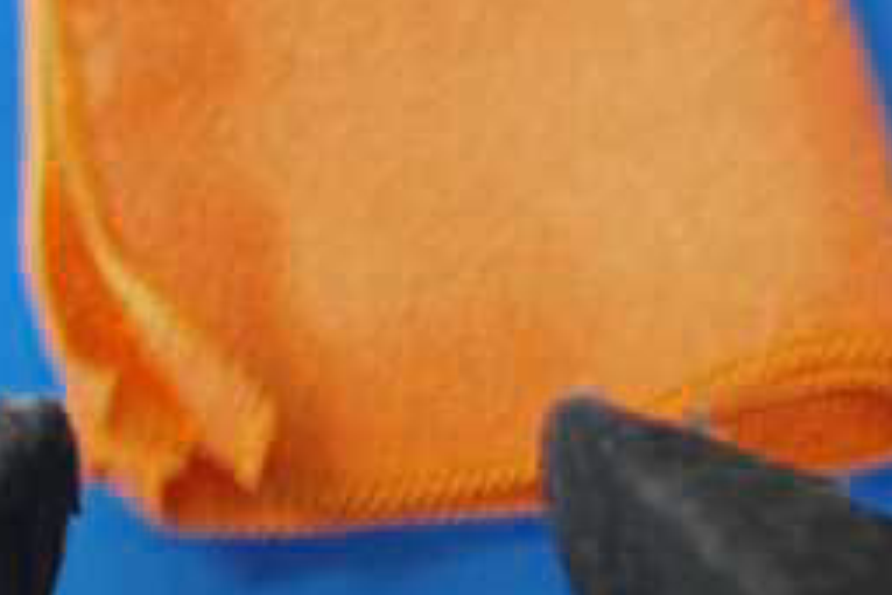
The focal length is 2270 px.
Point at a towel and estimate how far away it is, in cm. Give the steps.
Position in the image: (442, 120)
Edges: (25, 209), (880, 108)
Apparent size = √((880 − 25)² + (209 − 108)²) = 861 px
Real size ≈ 14.4 cm
Depth = focal length × real size ÷ apparent size = 2270 × 14.4 ÷ 861 = 38.0 cm
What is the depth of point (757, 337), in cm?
35.0
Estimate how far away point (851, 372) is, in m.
0.345
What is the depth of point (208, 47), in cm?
40.1
